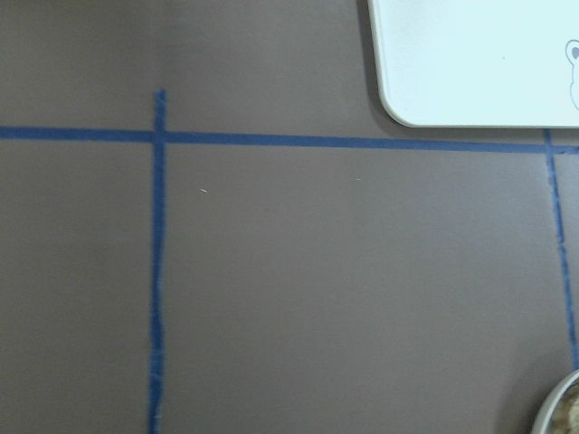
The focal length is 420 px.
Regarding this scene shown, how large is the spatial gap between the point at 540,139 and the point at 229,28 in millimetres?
342

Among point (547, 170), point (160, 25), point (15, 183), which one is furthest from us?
point (547, 170)

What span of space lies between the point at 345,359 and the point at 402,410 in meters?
0.069

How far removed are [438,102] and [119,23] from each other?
0.291 m

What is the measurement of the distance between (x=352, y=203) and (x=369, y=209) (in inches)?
0.67

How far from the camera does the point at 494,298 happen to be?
0.403 m

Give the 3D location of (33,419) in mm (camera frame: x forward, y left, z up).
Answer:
(275, 169, -132)

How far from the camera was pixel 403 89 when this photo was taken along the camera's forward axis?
39.7 cm

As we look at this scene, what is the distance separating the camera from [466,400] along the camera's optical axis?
37.7 cm

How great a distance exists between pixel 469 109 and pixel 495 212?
0.346 feet

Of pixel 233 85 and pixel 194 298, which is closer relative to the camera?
pixel 194 298

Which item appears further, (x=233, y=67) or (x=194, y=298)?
(x=233, y=67)

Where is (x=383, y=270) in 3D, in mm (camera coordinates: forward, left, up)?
(371, -82, -45)

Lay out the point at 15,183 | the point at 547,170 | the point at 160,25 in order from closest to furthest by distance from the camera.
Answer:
1. the point at 15,183
2. the point at 160,25
3. the point at 547,170

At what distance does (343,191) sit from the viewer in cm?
37.0

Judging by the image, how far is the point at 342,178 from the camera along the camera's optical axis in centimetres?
37.1

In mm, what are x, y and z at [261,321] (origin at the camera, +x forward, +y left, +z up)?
(331, 22, -80)

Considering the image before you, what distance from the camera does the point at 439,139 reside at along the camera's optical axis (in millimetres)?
409

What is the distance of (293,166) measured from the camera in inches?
14.10

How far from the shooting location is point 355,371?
34.9 centimetres

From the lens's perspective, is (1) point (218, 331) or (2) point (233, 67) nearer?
(1) point (218, 331)

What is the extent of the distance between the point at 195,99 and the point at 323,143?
114 millimetres

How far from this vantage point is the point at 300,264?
348mm
